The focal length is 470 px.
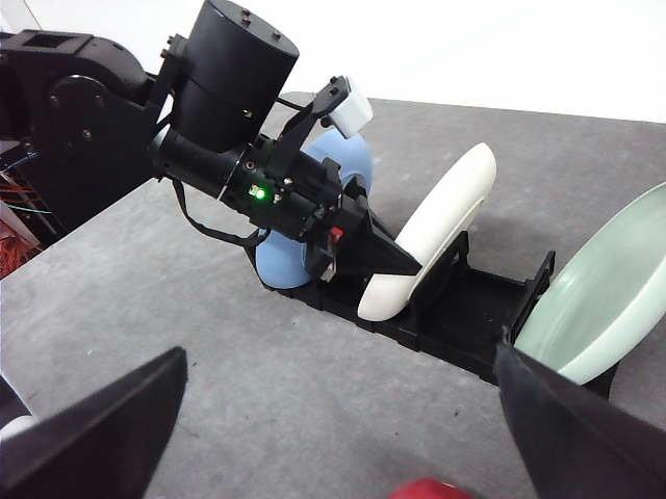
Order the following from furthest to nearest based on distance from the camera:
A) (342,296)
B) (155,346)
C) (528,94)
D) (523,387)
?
1. (528,94)
2. (155,346)
3. (342,296)
4. (523,387)

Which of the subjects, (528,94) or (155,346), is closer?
(155,346)

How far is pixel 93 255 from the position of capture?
787 millimetres

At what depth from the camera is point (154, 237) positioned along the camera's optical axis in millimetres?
779

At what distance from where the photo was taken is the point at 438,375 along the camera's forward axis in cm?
45.4

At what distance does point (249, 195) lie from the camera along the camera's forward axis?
13.83 inches

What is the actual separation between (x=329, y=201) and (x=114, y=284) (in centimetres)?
49.0

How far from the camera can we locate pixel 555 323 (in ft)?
1.415

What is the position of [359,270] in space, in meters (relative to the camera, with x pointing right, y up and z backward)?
(0.015, -0.019, -0.394)

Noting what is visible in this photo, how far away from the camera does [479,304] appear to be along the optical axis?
0.499 m

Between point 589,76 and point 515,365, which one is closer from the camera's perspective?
point 515,365

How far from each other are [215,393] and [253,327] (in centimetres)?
9.0

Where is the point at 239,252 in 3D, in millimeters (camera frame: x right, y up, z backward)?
(-150, -6, -689)

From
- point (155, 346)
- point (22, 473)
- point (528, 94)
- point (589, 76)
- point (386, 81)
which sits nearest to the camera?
point (22, 473)

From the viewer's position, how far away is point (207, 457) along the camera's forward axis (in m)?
0.448

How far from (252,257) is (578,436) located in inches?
19.78

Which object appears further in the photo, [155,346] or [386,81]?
[386,81]

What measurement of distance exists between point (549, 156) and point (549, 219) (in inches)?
5.47

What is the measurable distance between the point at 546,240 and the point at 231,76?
0.414 meters

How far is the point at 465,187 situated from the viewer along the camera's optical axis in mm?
368

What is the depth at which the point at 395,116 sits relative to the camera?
88.2 cm

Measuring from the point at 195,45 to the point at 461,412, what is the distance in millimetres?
360

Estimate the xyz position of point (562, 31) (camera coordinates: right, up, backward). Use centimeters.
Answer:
(31.1, 30.6, -66.7)
